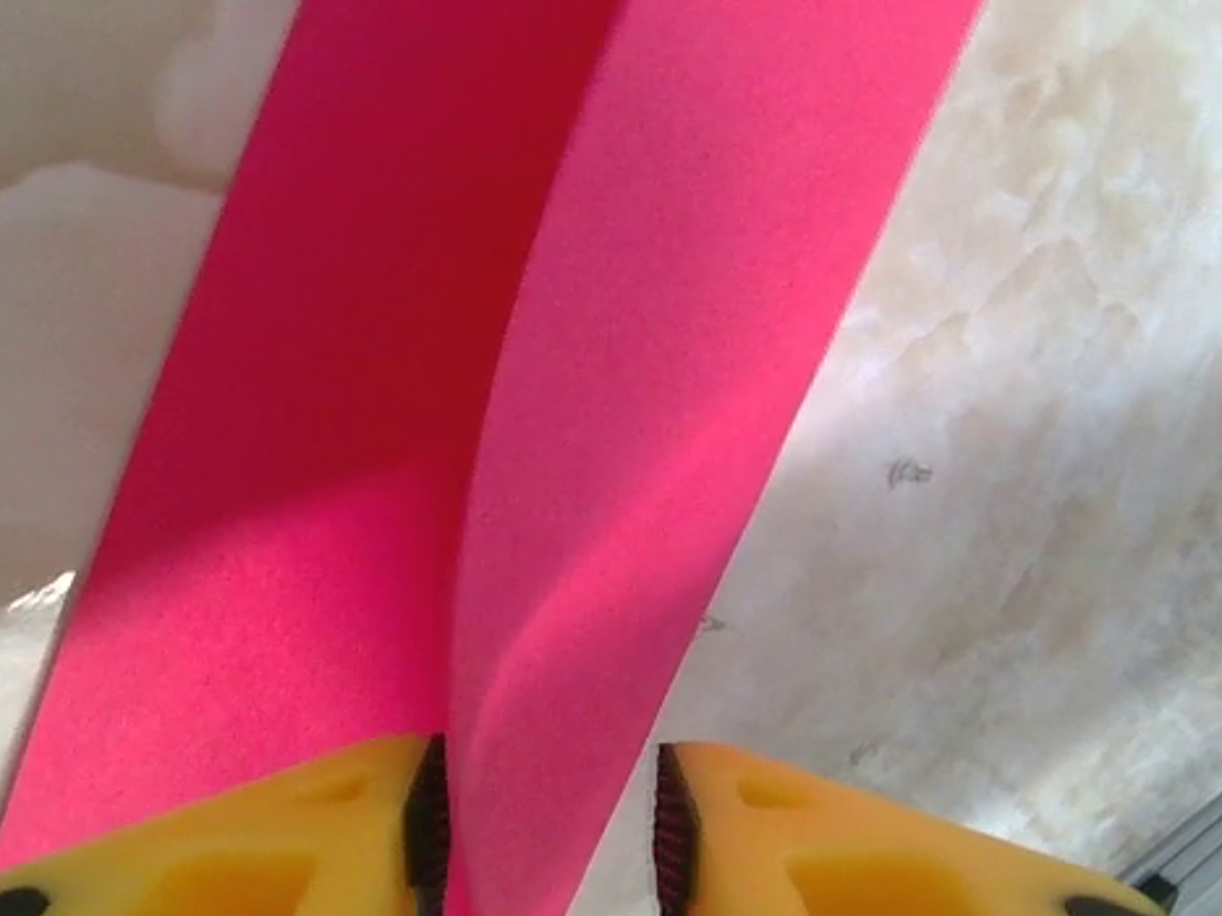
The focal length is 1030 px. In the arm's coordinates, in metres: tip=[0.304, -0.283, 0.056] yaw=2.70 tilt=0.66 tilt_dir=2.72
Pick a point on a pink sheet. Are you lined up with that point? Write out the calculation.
Pink sheet: pixel (629, 35)
Going straight down, the gripper lands at: (350, 588)
Offset right in the image ≈ 0.039 m
Offset up in the image ≈ 0.060 m
Image right, in the arm's axes = (cos(yaw), sin(yaw)) = (cos(2.70), sin(2.70)) = (-0.904, 0.427)
Image up, in the arm's axes = (-sin(yaw), cos(yaw)) = (-0.427, -0.904)
Move = offset right × image right + offset up × image up = 0.039 × (-0.904, 0.427) + 0.060 × (-0.427, -0.904) = (-0.061, -0.038) m
New position = tip + move = (0.304, -0.283) + (-0.061, -0.038) = (0.243, -0.321) m
Length of the move = √((-0.061)² + (-0.038)²) = 0.072 m
Lined up (within 0.02 m)? 0.072 ≥ 0.02, so no
